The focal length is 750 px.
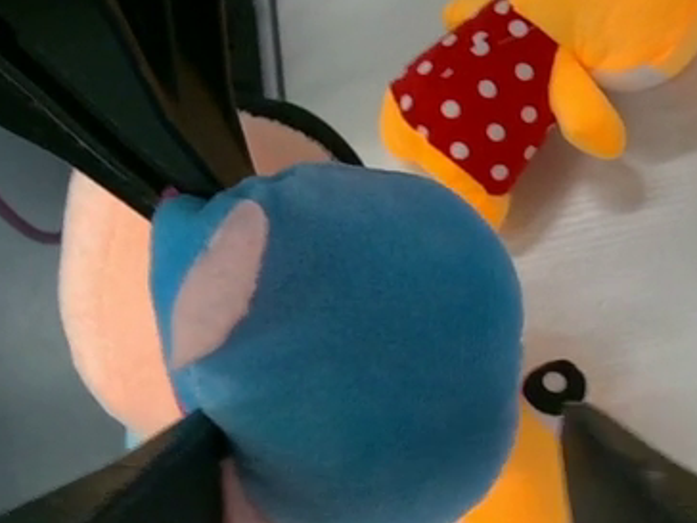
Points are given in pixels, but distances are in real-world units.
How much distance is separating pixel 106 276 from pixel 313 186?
0.255ft

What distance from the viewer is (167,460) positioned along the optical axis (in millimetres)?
110

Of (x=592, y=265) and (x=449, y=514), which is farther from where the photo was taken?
(x=592, y=265)

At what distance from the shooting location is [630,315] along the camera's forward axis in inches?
14.22

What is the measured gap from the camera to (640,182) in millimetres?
377

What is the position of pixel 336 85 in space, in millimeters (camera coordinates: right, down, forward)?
(-7, -109, 479)

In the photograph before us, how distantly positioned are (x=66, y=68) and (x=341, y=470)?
0.255 ft

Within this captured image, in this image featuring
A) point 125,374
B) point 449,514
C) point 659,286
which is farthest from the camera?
point 659,286

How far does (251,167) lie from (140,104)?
42 millimetres

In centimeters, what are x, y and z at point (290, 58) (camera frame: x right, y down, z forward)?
(-3.7, -13.0, 50.1)

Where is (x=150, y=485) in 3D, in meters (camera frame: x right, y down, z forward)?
(-0.026, 0.030, 0.101)

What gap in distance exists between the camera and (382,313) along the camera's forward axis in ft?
0.416

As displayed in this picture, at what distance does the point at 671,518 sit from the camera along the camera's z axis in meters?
0.084

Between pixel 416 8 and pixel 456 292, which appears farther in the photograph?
pixel 416 8

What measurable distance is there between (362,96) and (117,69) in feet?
1.164

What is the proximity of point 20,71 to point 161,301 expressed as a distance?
0.137 feet

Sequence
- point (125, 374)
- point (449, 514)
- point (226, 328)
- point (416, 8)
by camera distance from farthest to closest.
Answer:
point (416, 8)
point (125, 374)
point (449, 514)
point (226, 328)

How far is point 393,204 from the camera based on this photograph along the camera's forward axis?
0.137 metres

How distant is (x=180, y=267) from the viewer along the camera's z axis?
0.132 metres

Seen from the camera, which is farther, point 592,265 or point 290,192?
point 592,265

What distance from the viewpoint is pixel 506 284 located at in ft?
0.471

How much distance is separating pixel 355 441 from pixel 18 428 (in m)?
0.467

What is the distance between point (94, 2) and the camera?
0.112 m
